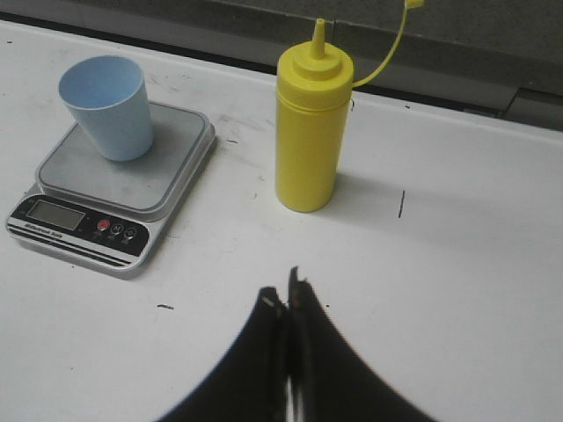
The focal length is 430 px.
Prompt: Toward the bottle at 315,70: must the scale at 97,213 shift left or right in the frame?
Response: Right.

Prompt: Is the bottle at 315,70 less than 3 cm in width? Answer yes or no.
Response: No.

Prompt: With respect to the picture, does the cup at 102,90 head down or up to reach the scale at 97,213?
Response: Down.

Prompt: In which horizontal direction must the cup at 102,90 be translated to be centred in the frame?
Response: Right.

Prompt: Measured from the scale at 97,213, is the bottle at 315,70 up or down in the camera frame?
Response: Up.

